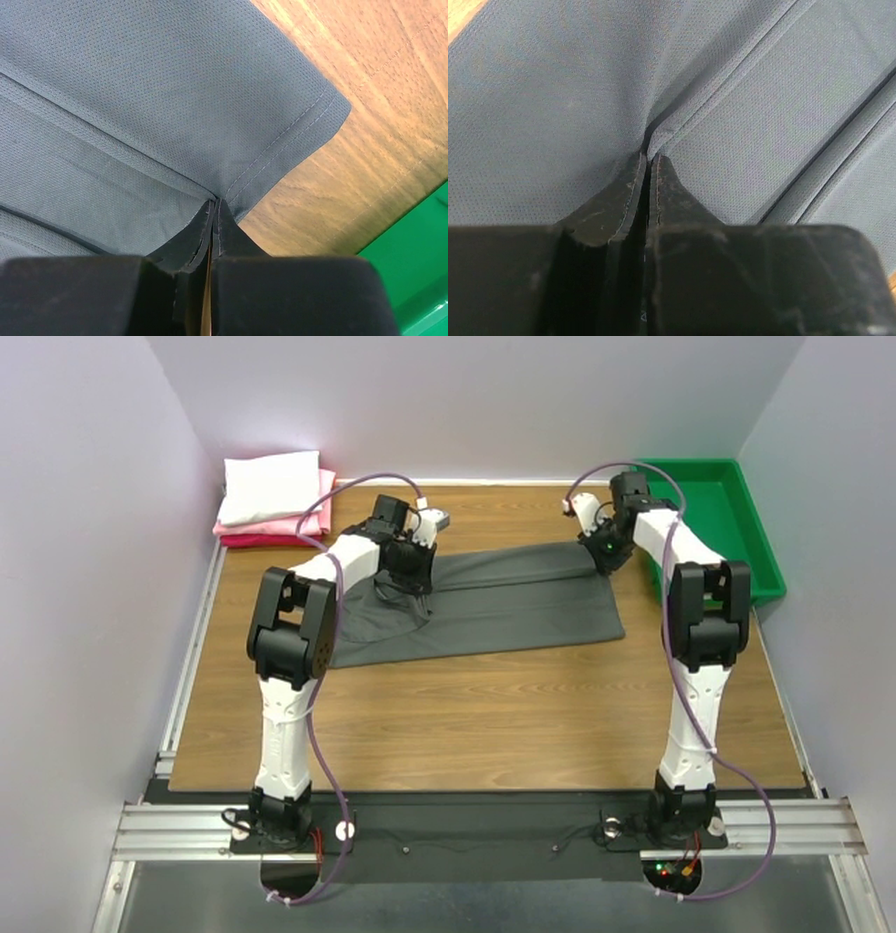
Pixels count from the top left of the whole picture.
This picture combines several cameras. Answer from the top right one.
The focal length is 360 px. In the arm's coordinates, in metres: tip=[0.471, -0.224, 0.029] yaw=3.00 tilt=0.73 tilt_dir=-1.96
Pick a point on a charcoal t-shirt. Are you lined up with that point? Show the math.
Charcoal t-shirt: pixel (599, 53)
Spot straight below the gripper: (648, 157)
Gap right in the picture ≈ -0.019 m
Gap up in the picture ≈ 0.044 m
Picture right, in the arm's axes = (cos(yaw), sin(yaw)) = (cos(3.00), sin(3.00)) = (-0.990, 0.141)
Picture up, in the arm's axes = (-sin(yaw), cos(yaw)) = (-0.141, -0.990)
Move = gap right × picture right + gap up × picture up = -0.019 × (-0.990, 0.141) + 0.044 × (-0.141, -0.990) = (0.013, -0.046) m
Goal = tip + move = (0.471, -0.224) + (0.013, -0.046) = (0.484, -0.270) m
Distance to move = √(0.013² + (-0.046)²) = 0.048 m
Lined up (within 0.02 m)? 0.048 ≥ 0.02, so no
